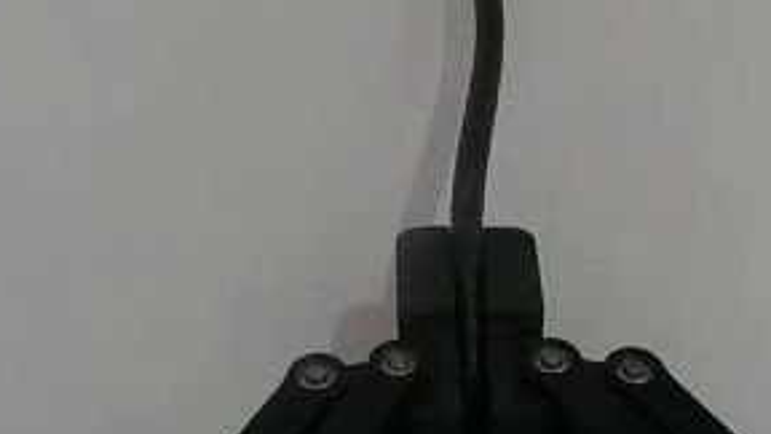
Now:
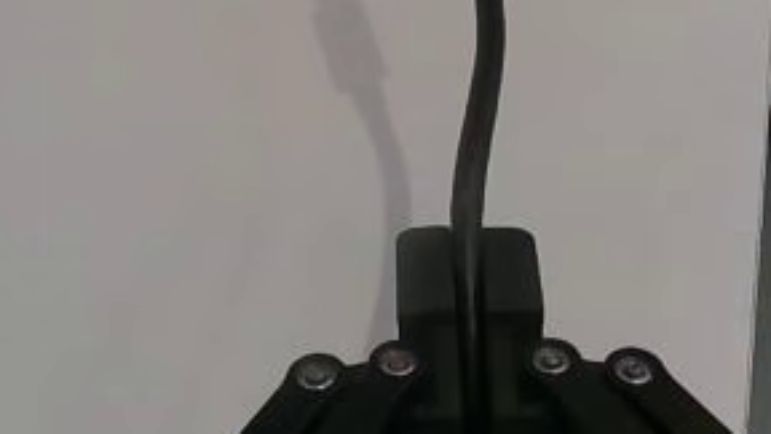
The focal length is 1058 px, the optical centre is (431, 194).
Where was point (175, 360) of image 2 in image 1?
out of view
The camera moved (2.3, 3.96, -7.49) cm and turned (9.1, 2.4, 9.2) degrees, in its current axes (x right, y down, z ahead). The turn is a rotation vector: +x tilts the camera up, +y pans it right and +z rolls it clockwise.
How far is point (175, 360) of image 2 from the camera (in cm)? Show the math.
In image 1: out of view, so can't triangulate
Depth by eye ≈ 22.5 cm
